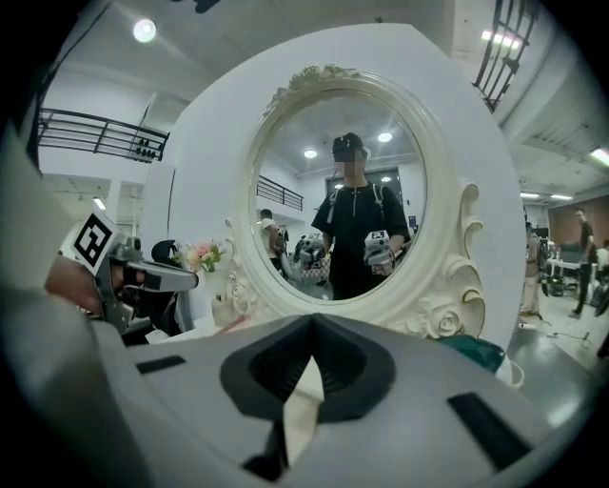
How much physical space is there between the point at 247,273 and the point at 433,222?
0.428m

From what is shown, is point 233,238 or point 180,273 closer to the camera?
point 180,273

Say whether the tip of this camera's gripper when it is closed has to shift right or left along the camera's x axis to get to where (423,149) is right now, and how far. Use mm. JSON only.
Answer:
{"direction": "right", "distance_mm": 227}

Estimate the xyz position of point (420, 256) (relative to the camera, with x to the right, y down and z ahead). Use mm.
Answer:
(178, 23, 194)

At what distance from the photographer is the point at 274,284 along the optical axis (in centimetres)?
35.4

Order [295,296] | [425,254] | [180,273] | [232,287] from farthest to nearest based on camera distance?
[232,287]
[295,296]
[425,254]
[180,273]

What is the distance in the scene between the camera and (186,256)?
39.4 centimetres

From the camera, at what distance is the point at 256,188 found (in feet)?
1.393

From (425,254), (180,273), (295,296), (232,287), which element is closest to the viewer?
(180,273)

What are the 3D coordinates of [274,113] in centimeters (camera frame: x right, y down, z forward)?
(-10.4, -39.7, 35.3)

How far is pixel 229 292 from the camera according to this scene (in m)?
0.412

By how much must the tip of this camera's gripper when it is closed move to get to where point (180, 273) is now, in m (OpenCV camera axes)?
(-0.176, -0.009, 0.057)

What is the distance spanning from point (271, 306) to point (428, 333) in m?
0.336

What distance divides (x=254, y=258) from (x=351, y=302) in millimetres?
271

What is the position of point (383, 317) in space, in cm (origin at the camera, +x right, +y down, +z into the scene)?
(13.2, 13.2, 21.7)

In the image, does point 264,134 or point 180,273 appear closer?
point 180,273

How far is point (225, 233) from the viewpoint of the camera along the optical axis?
440 millimetres

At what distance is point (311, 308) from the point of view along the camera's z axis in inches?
11.69

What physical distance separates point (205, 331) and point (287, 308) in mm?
268

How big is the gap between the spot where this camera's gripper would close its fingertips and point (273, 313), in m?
0.288

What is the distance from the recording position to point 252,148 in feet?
1.274

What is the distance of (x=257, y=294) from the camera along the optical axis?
37.9 cm

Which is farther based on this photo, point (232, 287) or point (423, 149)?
point (232, 287)

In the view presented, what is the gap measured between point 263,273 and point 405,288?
322 mm

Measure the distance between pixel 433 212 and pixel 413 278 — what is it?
0.113 meters

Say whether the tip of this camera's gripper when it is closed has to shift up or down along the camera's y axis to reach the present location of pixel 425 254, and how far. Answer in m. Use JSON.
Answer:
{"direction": "up", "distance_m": 0.034}

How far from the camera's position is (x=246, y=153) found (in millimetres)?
389
